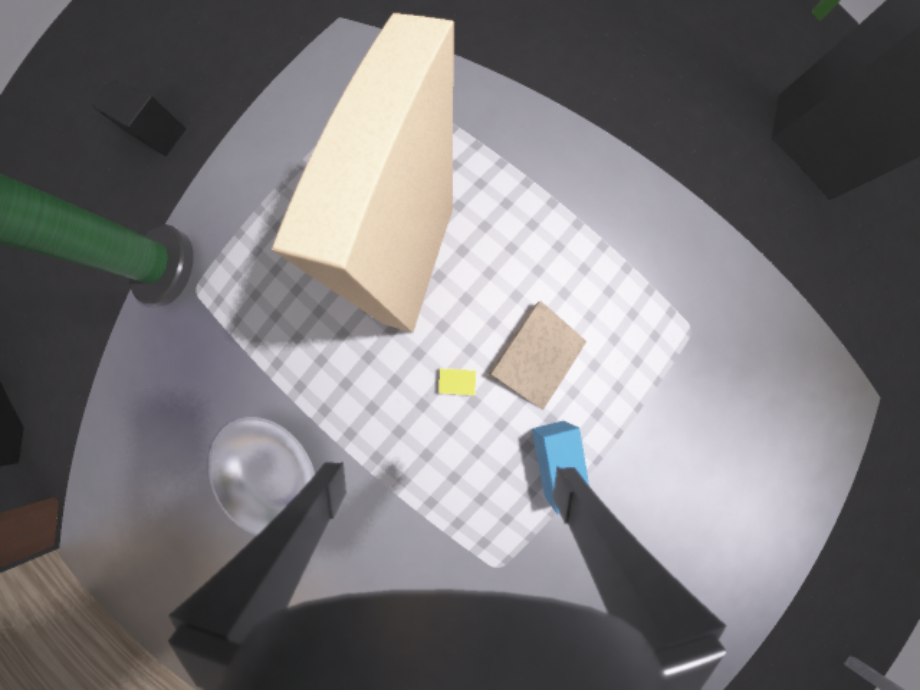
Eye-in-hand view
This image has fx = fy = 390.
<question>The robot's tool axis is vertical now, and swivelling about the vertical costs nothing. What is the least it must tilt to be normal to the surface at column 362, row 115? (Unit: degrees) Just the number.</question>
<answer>0</answer>
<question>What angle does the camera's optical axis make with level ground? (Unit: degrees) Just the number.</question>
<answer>86</answer>
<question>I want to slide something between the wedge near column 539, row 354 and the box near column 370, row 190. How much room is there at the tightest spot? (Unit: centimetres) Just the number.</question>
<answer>7.5</answer>
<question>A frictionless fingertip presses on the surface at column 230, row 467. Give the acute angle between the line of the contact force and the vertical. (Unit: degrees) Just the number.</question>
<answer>43</answer>
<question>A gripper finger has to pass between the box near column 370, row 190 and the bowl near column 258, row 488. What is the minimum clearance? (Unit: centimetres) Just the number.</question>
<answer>12.3</answer>
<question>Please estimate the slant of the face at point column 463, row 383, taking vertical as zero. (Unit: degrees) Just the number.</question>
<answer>90</answer>
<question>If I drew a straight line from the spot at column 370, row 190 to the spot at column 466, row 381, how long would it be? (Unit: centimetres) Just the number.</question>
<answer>22.7</answer>
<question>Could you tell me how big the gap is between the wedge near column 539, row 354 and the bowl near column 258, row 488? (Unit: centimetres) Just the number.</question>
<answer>17.1</answer>
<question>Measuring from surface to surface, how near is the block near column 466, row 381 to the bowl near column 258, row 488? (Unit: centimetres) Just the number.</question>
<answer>12.5</answer>
